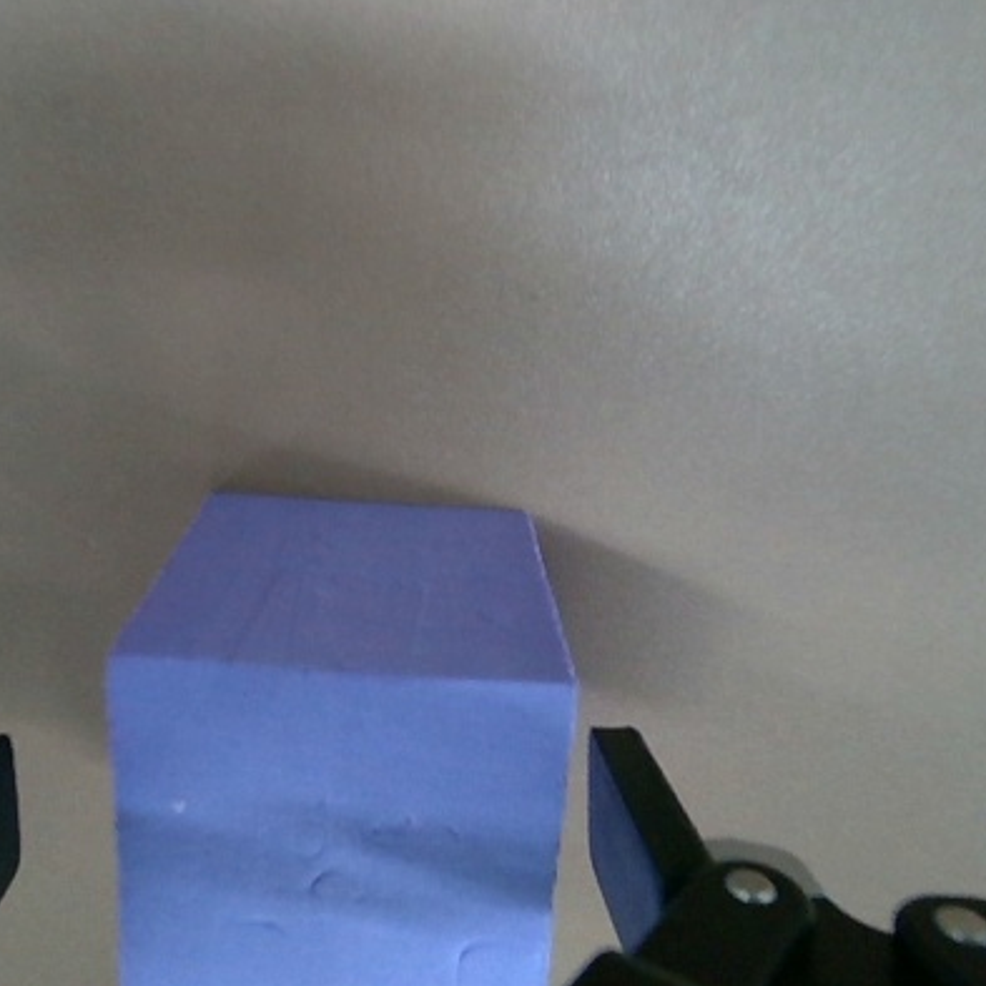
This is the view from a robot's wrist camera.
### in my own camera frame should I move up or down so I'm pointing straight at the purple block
Up.

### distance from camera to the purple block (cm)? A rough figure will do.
13 cm.

